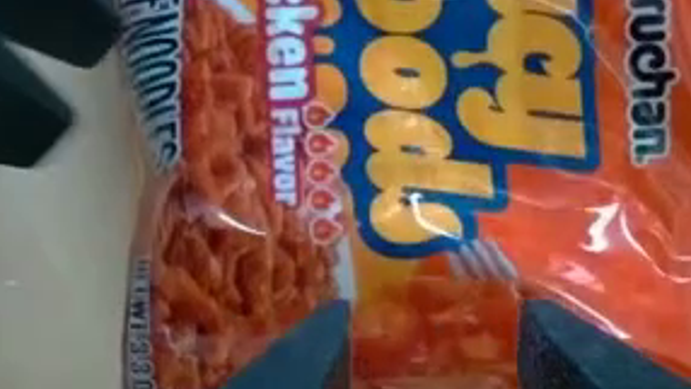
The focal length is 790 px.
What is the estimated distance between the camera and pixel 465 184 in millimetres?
131

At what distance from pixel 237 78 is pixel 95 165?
0.07 m

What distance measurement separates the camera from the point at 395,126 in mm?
133

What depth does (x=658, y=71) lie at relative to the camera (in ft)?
0.43

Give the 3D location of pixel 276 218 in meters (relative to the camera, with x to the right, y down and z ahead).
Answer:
(-0.011, 0.004, 0.130)

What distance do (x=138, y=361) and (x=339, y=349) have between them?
0.203 feet

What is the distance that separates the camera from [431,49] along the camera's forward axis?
135 mm

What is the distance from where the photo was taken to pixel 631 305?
125 millimetres

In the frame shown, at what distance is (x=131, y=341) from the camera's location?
138 mm

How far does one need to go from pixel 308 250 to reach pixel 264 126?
0.073ft

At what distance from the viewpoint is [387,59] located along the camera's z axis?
13.5 centimetres

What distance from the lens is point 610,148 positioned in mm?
132

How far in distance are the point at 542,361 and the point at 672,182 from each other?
2.15 inches

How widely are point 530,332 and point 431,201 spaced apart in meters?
0.04

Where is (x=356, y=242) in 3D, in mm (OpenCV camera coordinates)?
(2, 8, 129)

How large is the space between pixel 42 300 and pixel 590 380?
0.15 m

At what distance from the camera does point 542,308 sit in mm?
101

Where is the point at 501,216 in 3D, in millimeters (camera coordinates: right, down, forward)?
(26, 4, 129)
